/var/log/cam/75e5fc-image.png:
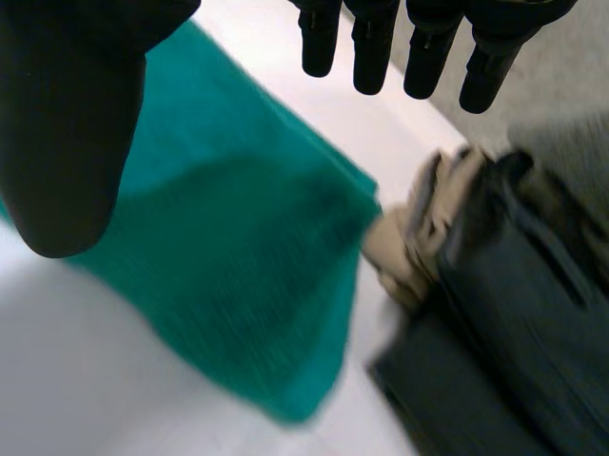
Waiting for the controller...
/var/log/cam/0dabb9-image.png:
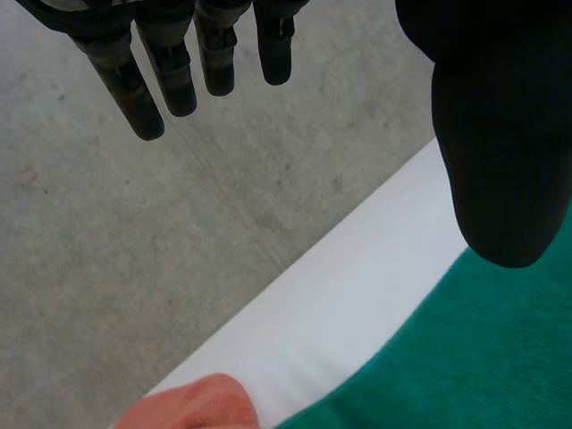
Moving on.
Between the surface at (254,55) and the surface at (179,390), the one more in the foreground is the surface at (179,390).
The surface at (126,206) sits 59.6 centimeters from the camera.
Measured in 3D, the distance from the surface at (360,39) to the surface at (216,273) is 61.8 centimeters.
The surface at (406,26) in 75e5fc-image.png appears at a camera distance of 54.1 centimeters.
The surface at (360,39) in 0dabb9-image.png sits 81.0 centimeters from the camera.
